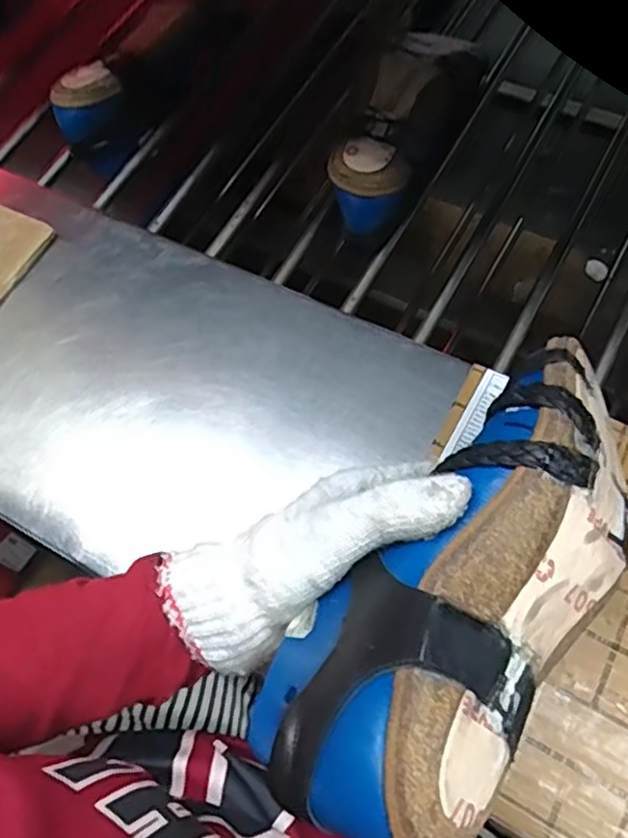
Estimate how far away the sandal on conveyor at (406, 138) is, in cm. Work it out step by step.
Edge pixels: (455, 37), (350, 238)
Physical size ≈ 18.6 cm
Size in pixels = √((455 - 350)² + (238 - 37)²) = 227 px
Focal length ≈ 660 px
Distance from the camera = focal length · physical size / size in pixels = 660 · 18.6 / 227 = 54.1 cm
